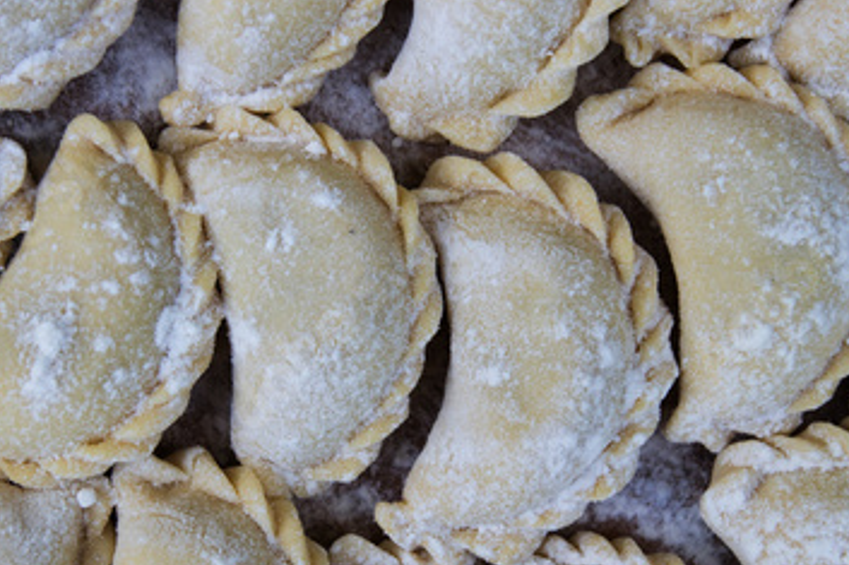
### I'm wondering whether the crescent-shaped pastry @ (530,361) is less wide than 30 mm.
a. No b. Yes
a

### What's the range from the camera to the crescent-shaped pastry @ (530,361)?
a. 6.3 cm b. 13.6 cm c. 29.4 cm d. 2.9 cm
c

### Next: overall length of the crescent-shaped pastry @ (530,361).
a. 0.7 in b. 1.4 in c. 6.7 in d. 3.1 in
d

